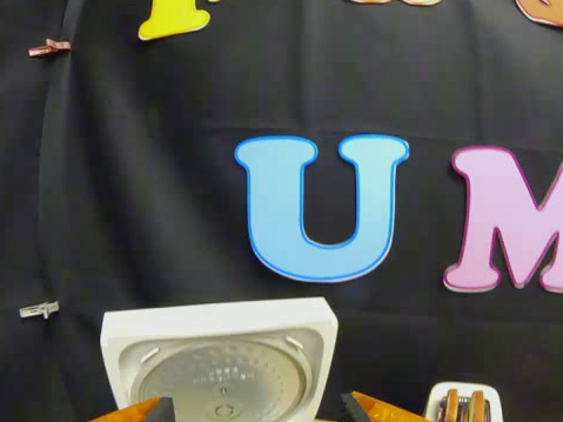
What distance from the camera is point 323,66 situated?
0.695 meters

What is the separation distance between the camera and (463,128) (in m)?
0.630

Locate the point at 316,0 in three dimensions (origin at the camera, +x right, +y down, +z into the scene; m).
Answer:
(0.084, -0.511, 0.687)

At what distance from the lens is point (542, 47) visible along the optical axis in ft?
1.847

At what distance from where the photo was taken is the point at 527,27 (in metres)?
0.572

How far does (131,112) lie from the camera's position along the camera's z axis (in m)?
0.770

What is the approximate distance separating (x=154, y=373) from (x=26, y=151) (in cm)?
71.2

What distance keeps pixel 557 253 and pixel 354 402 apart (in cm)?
67.1

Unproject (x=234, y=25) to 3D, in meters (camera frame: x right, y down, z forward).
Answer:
(-0.095, -0.469, 0.736)

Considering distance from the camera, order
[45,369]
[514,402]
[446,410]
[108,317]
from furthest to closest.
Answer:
[45,369], [514,402], [446,410], [108,317]

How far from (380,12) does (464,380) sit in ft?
2.804

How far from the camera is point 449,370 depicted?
0.624m

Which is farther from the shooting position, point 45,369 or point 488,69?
point 45,369

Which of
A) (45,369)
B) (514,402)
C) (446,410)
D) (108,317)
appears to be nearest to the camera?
(108,317)

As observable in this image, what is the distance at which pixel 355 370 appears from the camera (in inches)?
26.76

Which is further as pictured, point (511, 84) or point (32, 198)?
point (32, 198)

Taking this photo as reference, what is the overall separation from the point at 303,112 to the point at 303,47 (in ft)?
0.517

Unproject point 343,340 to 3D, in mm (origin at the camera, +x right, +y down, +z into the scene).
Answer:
(126, 285, 690)

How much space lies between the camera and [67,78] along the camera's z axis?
78.4cm

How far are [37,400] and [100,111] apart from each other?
2.693 feet

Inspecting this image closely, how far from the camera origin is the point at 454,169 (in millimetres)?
640

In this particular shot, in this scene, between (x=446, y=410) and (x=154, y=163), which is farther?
(x=154, y=163)

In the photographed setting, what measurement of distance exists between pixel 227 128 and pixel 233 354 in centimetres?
53.4
